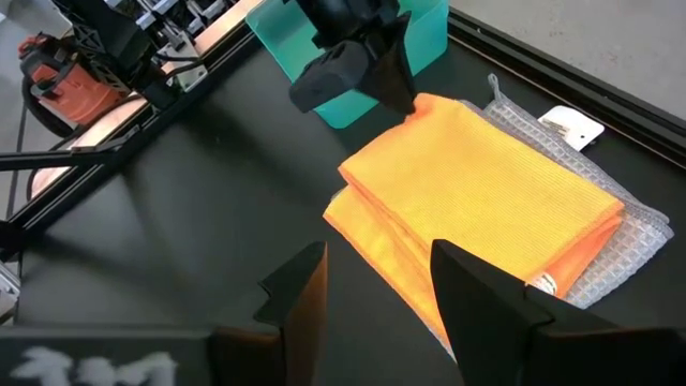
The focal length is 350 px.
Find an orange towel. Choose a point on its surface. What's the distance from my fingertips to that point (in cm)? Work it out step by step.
Where the fingertips would meet: pixel (377, 254), depth ≈ 10.9 cm
Orange towel: pixel (451, 182), depth ≈ 29.9 cm
Forward = object depth - fingertip depth = 29.9 - 10.9 = 19.0 cm
Right of the fingertips ≈ 8.3 cm
Down from the fingertips ≈ -2.9 cm
Straight-line distance = √(forward² + right² + down²) = √(19.0² + 8.3² + (-2.9)²) = 20.9 cm
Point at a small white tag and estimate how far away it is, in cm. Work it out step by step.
Location: (577, 128)
Edge pixels: (552, 109), (592, 140)
Span in pixels = √((592 - 552)² + (140 - 109)²) = 51 px
Physical span ≈ 4.4 cm
Distance from the camera = focal length × physical span / span in pixels = 350 × 4.4 / 51 = 30.2 cm
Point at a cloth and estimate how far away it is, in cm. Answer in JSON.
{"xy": [644, 234], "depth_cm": 22.9}
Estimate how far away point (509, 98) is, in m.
0.345
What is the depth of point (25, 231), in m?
0.592
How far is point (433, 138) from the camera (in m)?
0.324
